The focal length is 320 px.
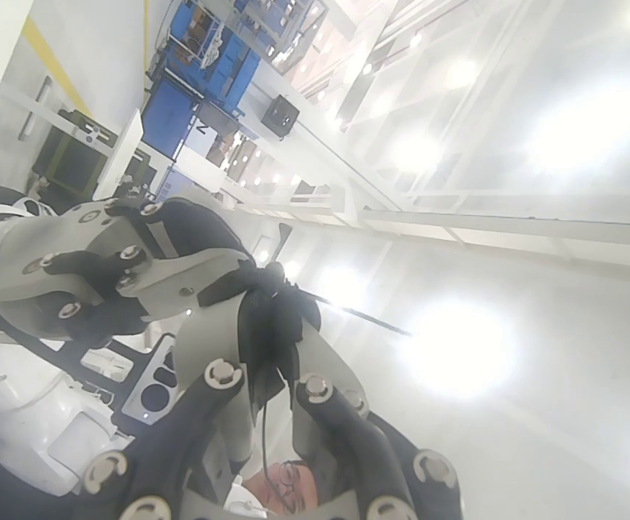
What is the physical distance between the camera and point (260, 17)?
4766 millimetres

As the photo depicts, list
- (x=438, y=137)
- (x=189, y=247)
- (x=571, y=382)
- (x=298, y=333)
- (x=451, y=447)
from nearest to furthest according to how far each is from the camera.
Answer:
(x=298, y=333), (x=189, y=247), (x=571, y=382), (x=451, y=447), (x=438, y=137)

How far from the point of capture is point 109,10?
2.838 meters

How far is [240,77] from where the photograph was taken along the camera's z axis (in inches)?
202.74

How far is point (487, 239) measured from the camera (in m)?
4.377

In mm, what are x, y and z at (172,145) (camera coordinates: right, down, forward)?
(-2367, -1805, 5358)

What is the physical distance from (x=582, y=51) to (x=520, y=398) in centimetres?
390.9

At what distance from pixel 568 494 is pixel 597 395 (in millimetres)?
943

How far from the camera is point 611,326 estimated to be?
3350mm

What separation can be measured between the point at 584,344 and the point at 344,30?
5489 mm

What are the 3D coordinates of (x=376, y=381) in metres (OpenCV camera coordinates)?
(0.861, 1.803, 4.673)

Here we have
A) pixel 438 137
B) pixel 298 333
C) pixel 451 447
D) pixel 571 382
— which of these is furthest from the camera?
pixel 438 137

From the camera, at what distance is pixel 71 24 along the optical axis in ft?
7.658

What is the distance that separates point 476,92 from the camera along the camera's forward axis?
5.131 meters

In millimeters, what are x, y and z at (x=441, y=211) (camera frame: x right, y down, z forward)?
(1724, -615, 4982)

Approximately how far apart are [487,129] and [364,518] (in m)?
5.552

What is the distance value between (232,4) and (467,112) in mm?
3464

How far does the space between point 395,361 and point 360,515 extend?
488.1cm

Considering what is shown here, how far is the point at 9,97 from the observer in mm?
1906

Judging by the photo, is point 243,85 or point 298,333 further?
point 243,85

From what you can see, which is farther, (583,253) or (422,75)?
(422,75)

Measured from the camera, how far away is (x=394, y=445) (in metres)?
0.078

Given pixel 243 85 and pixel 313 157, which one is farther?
pixel 313 157
